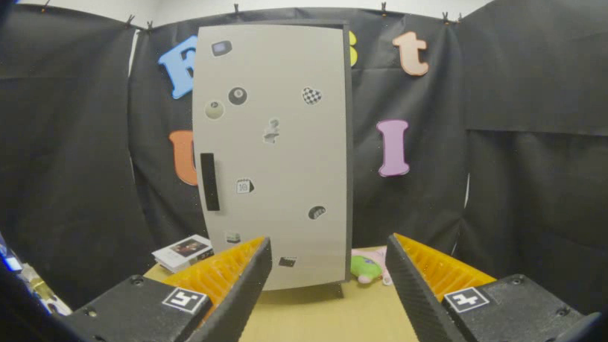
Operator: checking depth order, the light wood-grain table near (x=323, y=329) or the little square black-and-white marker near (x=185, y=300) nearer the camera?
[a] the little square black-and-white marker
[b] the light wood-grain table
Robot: a
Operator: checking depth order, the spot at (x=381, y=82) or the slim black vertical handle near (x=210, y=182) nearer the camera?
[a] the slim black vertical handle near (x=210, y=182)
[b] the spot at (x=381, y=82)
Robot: a
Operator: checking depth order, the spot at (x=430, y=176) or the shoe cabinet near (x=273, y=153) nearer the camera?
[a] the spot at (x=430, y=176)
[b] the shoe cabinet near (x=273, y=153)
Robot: b
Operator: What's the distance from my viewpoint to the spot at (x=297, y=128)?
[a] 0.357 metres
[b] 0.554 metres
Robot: b
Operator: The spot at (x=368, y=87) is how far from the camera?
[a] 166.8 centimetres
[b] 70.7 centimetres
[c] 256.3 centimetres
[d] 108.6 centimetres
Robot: d
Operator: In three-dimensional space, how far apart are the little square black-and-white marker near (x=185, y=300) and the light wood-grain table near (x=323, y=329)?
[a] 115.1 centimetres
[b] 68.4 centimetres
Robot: b
